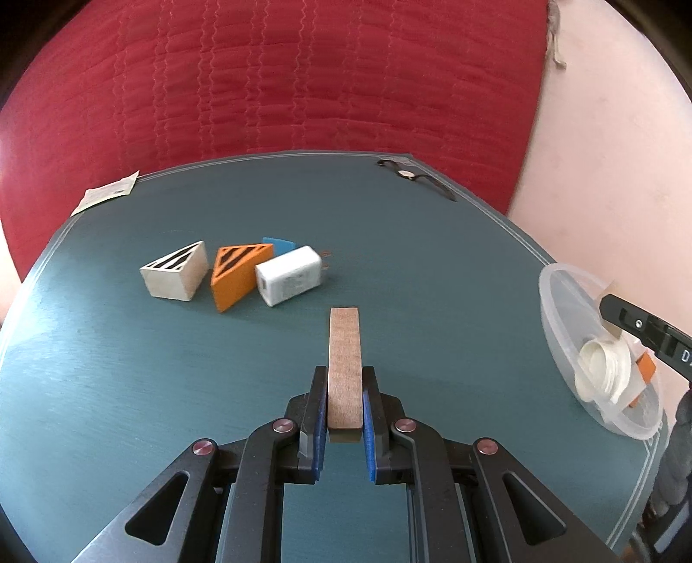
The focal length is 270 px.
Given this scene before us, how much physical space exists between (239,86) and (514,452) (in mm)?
668

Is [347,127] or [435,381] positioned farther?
[347,127]

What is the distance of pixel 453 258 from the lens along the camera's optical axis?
10.64 inches

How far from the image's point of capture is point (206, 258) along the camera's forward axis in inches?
7.92

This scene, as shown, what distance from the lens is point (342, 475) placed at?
0.117 metres

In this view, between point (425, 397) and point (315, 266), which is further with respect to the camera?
point (315, 266)

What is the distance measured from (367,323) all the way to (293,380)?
6.9 cm

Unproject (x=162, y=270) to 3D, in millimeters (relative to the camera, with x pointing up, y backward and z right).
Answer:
(25, -160, -136)

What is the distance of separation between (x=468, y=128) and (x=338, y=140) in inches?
15.10

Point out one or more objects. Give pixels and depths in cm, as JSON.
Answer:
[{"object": "plank", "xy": [345, 367], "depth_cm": 11.0}]

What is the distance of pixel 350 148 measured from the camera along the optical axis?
1.793 feet

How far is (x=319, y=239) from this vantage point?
0.856 feet

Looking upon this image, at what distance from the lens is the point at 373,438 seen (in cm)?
7.5

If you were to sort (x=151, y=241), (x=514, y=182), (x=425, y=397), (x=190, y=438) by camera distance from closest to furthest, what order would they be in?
1. (x=190, y=438)
2. (x=425, y=397)
3. (x=151, y=241)
4. (x=514, y=182)

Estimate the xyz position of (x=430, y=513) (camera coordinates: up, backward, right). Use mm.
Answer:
(-48, -46, 19)

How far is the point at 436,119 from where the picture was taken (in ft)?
1.780

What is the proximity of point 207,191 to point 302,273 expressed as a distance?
0.877 feet

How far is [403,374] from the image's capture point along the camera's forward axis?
16.4cm
